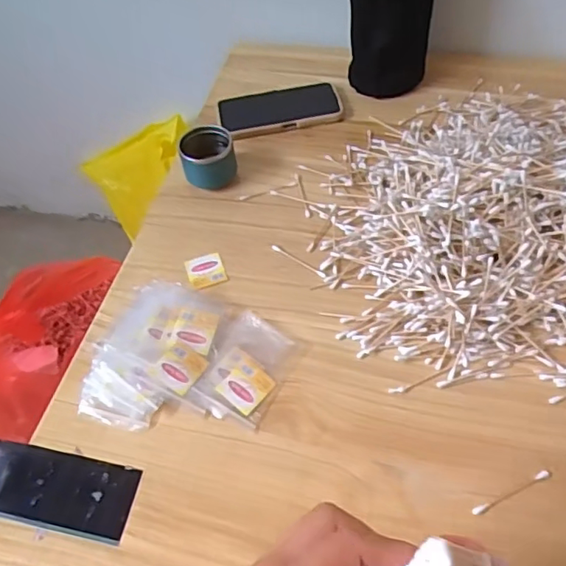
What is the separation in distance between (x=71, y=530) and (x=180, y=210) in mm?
359

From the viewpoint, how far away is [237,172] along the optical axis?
26.74 inches

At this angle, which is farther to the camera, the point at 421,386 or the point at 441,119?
the point at 441,119

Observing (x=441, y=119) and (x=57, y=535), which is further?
(x=441, y=119)

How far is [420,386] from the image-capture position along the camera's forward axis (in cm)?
49.6

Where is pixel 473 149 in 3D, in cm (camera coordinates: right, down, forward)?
(19.7, -13.9, 56.8)

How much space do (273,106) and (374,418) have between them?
46.1 cm

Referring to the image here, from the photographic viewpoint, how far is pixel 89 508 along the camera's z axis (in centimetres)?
45.4

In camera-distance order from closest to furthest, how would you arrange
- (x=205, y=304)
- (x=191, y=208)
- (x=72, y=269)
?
(x=205, y=304)
(x=191, y=208)
(x=72, y=269)

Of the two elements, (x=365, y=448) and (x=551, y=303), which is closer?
(x=365, y=448)

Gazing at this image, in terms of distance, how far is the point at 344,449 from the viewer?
0.465 meters

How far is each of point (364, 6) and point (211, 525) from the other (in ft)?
1.980

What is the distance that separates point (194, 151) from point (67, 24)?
3.427 ft

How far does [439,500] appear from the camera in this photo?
436 mm

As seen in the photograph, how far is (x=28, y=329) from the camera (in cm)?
106.4

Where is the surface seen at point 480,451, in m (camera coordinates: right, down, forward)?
(0.165, 0.140, 0.458)

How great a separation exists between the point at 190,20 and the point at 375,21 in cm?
117.9

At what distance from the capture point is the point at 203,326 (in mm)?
536

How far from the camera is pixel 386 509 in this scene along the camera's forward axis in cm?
43.2

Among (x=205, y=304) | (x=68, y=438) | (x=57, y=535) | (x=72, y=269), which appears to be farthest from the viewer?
(x=72, y=269)

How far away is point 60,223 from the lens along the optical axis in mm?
1548

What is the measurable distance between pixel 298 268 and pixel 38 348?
0.669m

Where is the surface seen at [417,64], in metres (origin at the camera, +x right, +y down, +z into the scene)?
(0.176, -0.287, 0.720)
